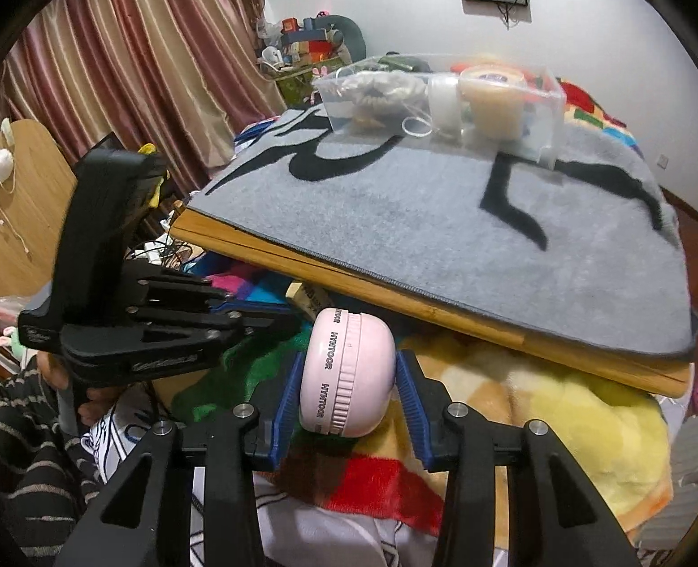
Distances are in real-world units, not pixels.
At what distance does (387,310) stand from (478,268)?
2.67 inches

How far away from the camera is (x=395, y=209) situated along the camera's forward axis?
7.42 inches

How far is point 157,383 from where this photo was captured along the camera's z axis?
6.34 inches

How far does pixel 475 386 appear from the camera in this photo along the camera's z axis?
14.0cm

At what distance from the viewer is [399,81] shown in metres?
0.211

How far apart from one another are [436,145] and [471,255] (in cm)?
14.6

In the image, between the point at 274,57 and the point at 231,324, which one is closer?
the point at 231,324

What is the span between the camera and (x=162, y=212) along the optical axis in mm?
1131

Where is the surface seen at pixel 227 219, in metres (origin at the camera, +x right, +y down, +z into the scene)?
(-0.115, -0.060, 0.239)

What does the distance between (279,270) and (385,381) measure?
11.8 centimetres

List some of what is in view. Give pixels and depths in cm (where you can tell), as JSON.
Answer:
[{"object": "yellow plush", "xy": [576, 417]}, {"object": "clear plastic box", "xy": [442, 104]}, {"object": "grey mat", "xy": [442, 225], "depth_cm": 17.0}]

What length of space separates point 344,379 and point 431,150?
225 millimetres

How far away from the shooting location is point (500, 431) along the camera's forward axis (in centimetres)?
6.5

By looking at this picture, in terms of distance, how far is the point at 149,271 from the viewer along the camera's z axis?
15.7 cm

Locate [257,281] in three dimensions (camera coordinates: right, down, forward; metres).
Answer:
(-0.077, -0.002, 0.225)

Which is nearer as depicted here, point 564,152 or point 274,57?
point 564,152

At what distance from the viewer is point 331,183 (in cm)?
22.8

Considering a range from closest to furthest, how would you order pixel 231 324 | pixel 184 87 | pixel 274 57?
pixel 231 324 → pixel 184 87 → pixel 274 57
